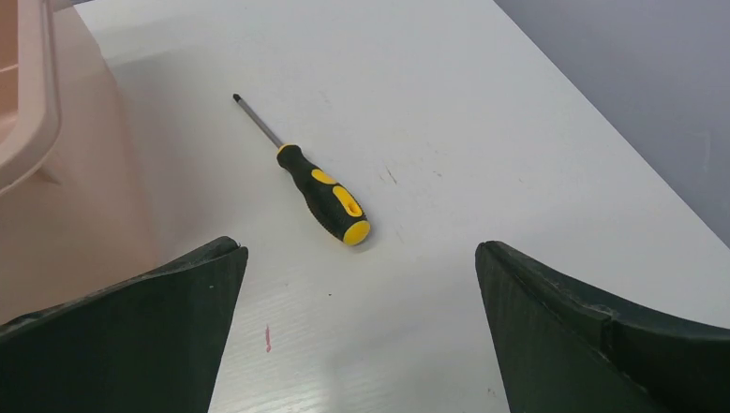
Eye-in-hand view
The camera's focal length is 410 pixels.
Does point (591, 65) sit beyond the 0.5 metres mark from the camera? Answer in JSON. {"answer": false}
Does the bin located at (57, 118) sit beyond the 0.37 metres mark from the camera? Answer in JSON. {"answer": false}
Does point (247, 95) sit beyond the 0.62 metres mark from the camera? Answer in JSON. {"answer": false}
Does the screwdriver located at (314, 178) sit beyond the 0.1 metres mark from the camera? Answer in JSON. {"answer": true}
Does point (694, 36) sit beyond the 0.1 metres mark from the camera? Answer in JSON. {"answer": true}
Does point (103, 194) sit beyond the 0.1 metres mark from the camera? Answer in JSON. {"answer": true}
